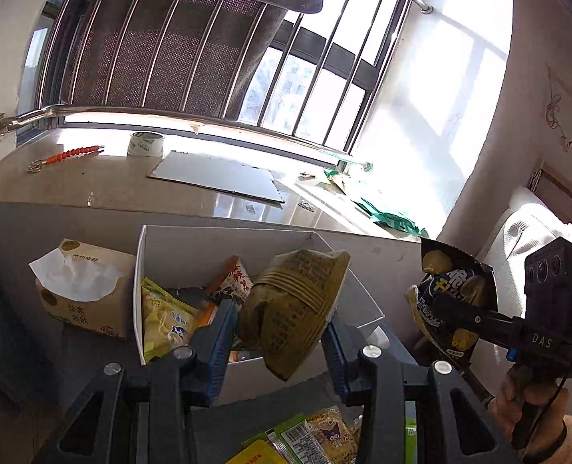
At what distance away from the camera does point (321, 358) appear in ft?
0.869

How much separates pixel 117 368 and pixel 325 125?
2.994 ft

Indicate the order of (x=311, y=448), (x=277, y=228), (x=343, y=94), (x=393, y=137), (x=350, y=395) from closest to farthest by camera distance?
(x=350, y=395)
(x=311, y=448)
(x=277, y=228)
(x=343, y=94)
(x=393, y=137)

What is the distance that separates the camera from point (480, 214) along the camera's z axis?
0.684 metres

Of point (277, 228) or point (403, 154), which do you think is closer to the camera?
point (277, 228)

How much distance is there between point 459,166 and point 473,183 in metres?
0.070

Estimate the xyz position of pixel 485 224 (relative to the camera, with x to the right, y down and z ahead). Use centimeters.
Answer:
(75.7, -3.6, 70.1)

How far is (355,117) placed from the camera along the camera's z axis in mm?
914

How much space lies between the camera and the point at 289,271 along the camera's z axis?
0.107 meters

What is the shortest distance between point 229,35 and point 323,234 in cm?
63.6

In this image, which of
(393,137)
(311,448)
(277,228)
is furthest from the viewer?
(393,137)

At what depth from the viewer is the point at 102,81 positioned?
466 mm

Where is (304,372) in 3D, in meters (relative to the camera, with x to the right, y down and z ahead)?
(0.024, 0.176, 0.272)

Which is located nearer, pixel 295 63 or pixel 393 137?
pixel 295 63

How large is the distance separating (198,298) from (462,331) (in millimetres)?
355

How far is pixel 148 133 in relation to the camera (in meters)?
0.523

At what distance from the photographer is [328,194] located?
0.697 metres

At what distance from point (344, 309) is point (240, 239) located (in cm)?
19.3

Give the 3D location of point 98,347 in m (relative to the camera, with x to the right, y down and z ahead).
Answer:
(-0.240, 0.146, 0.219)

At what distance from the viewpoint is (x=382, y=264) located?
0.617 metres

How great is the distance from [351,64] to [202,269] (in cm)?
86.8

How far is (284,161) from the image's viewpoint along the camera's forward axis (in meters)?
0.880
